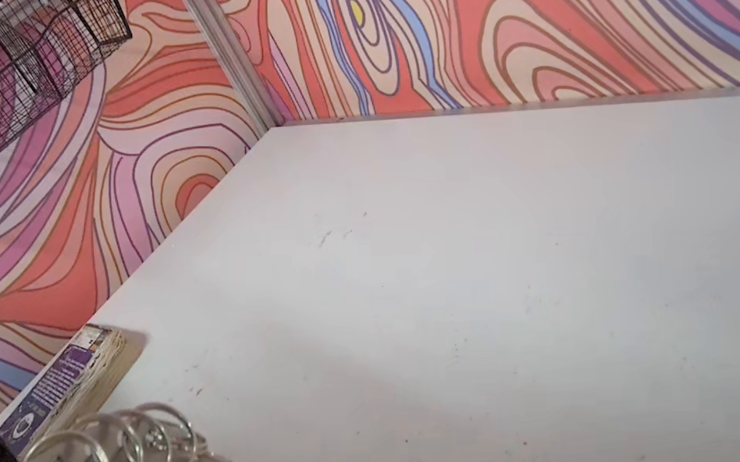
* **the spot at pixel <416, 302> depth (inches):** 18.7
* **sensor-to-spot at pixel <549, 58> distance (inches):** 23.7
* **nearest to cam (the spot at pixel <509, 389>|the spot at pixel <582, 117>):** spot at pixel <509, 389>
